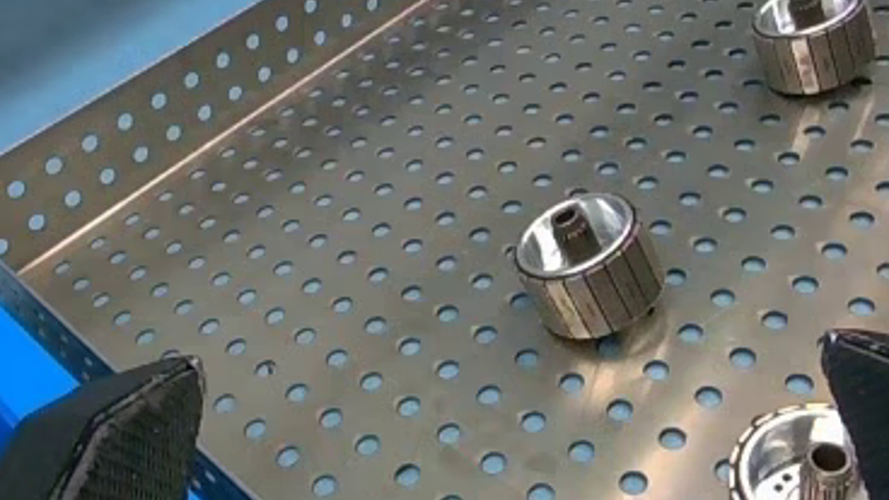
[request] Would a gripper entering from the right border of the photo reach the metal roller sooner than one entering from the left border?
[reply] yes
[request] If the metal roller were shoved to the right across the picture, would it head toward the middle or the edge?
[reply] the edge
